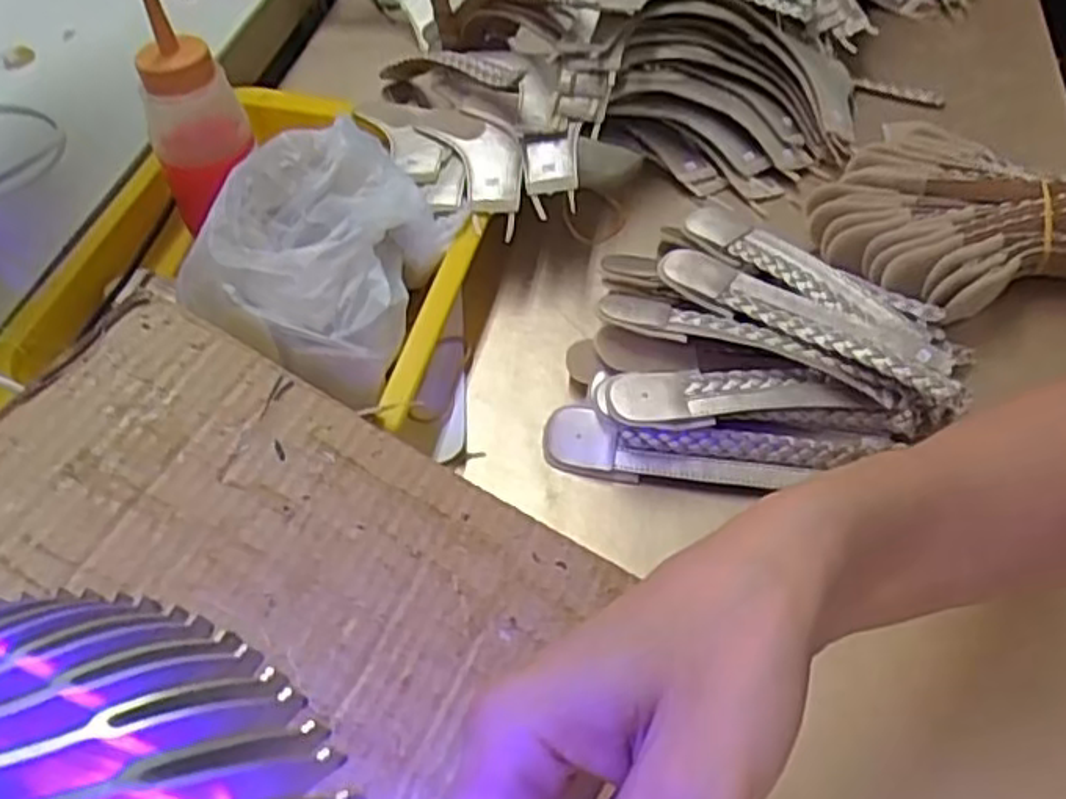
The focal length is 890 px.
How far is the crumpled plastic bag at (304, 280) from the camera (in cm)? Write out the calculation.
Edge pixels: (384, 146), (259, 353)
Real size ≈ 11.6 cm
Size in pixels = √((384 - 259)² + (353 - 146)²) = 242 px
Depth = focal length × real size / size in pixels = 890 × 11.6 / 242 = 42.7 cm
